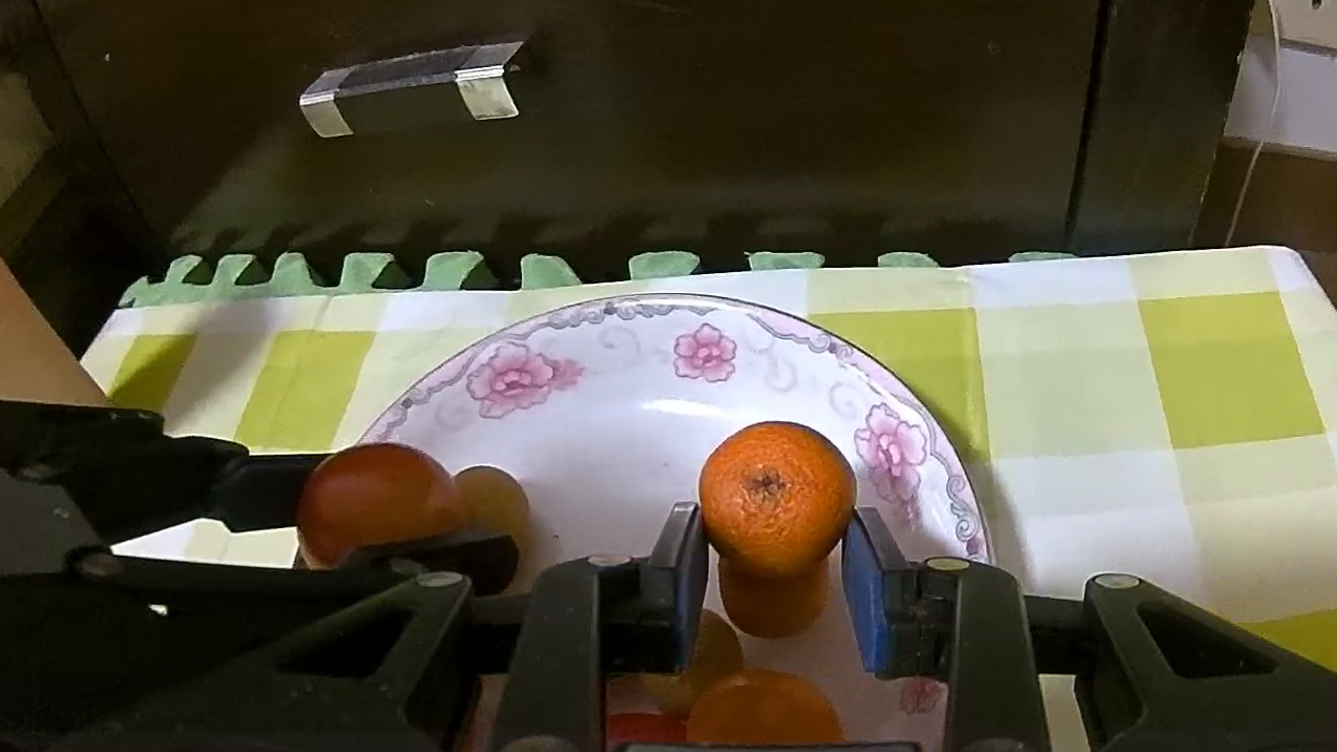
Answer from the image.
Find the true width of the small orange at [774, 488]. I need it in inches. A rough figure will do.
I'd say 1 inch.
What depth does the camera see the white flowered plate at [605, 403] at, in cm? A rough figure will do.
Around 24 centimeters.
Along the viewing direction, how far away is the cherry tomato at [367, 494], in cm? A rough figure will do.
About 16 centimeters.
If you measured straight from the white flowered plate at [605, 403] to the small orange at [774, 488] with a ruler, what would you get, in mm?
roughly 111 millimeters
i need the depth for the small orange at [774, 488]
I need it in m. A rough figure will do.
Depth: 0.14 meters.
